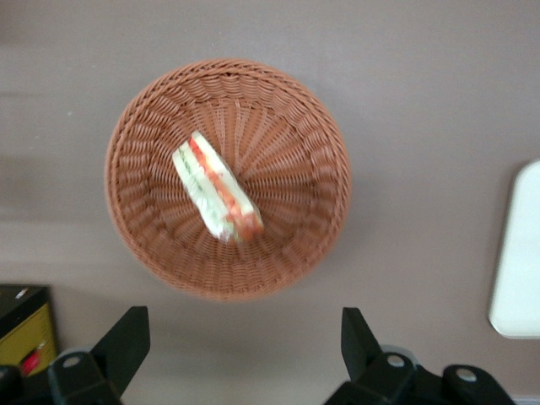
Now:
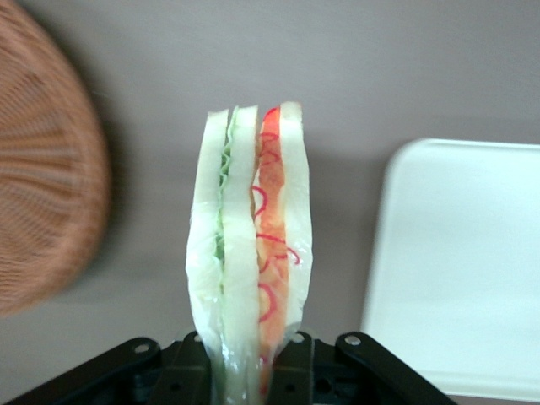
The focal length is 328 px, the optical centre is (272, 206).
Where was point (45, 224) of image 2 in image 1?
[279, 230]
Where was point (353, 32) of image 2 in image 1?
[492, 94]
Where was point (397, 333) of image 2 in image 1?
[517, 294]
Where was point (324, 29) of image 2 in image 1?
[474, 93]
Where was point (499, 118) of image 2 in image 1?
out of view
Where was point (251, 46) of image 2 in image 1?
[427, 106]
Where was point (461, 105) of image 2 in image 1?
out of view
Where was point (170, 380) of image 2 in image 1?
on the gripper
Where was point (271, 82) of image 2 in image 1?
[438, 127]
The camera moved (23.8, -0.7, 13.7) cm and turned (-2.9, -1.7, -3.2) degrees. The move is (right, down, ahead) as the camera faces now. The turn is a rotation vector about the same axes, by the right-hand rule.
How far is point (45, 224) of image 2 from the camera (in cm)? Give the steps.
In image 1: (279, 230)
Lens distortion: small
Without the rotation = (279, 230) rotated by (2.9, 1.7, 3.2) degrees = (288, 214)
Disparity in x = 288 - 45 = 243 px
Pixels from centre = 288 - 272 = 16 px
Depth = (focal length * move right - pixels from centre * move ahead) / disparity = (328 * 23.8 - 16 * 13.7) / 243 = (7806.4 - 219.2) / 243 = 7587.2 / 243 = 31.2 cm
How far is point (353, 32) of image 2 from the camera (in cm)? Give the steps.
In image 1: (492, 94)
Lens distortion: small
Without the rotation = (492, 94) rotated by (2.9, 1.7, 3.2) degrees = (517, 86)
Disparity in x = 517 - 353 = 164 px
Pixels from centre = 517 - 272 = 245 px
Depth = (focal length * move right - pixels from centre * move ahead) / disparity = (328 * 23.8 - 245 * 13.7) / 164 = (7806.4 - 3356.5) / 164 = 4449.9 / 164 = 27.1 cm
